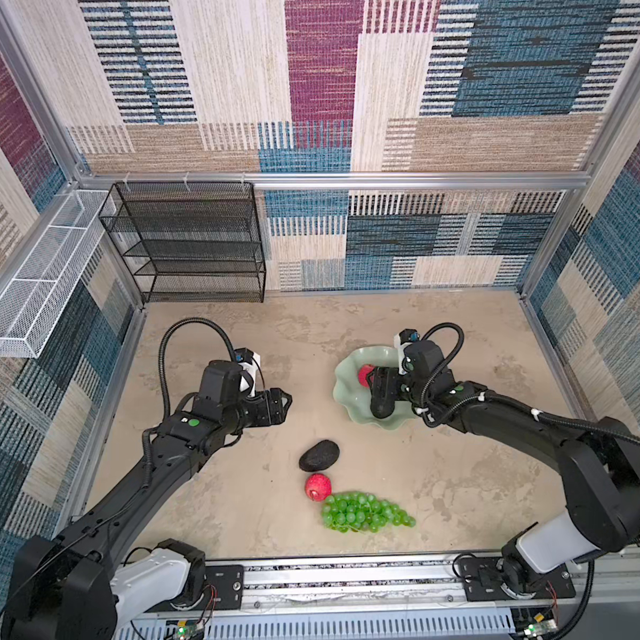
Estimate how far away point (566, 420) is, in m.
0.522
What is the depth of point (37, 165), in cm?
84.0
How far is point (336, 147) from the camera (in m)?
0.926
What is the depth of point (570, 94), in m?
0.843
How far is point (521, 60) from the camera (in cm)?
78.7
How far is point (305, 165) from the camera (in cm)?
96.0
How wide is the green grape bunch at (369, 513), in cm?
7.2
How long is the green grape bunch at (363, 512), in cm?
17.1
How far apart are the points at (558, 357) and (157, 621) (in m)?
1.131
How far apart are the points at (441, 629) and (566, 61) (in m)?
1.091
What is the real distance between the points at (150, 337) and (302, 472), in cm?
58.8
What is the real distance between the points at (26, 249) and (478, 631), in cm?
108.2
